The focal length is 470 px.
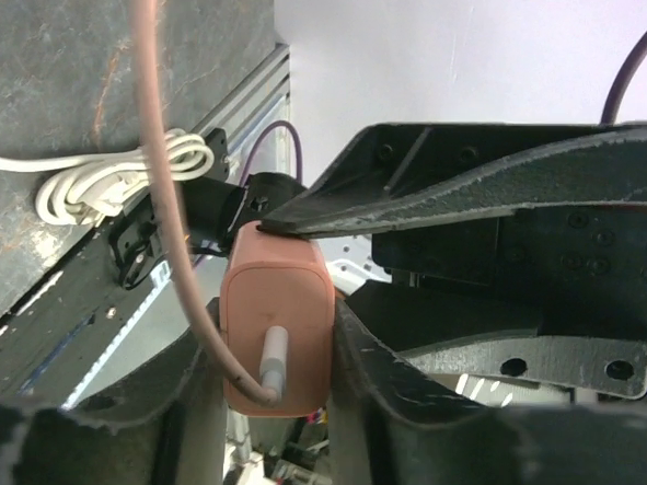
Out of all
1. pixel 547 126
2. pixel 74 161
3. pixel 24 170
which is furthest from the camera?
pixel 74 161

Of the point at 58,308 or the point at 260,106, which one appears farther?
the point at 260,106

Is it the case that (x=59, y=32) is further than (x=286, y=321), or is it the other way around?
(x=59, y=32)

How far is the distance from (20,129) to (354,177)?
23.5cm

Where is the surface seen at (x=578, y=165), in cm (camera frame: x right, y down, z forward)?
(7.4, -2.2, 14.4)

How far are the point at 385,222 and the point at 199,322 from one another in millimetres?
61

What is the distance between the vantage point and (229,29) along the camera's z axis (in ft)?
1.624

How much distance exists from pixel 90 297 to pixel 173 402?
0.369m

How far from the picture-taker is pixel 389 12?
0.590 metres

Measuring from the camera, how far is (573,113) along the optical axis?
0.606 meters

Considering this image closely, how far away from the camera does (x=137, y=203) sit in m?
0.413

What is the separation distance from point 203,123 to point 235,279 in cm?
42.4

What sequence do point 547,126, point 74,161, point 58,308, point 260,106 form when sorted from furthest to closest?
point 260,106 > point 58,308 > point 74,161 > point 547,126

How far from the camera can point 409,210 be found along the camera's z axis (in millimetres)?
137

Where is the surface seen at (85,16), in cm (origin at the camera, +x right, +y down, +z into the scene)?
(-16.2, -15.4, 30.6)

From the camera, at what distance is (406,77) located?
641 millimetres

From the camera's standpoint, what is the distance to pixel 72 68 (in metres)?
0.308

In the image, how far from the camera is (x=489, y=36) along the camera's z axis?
1.891 ft

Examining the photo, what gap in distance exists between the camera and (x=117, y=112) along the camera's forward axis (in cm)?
36.2

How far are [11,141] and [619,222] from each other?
0.317 m

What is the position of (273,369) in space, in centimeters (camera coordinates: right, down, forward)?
(-1.1, 2.8, 10.4)

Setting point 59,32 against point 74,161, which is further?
point 74,161

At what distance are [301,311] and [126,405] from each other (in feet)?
0.175
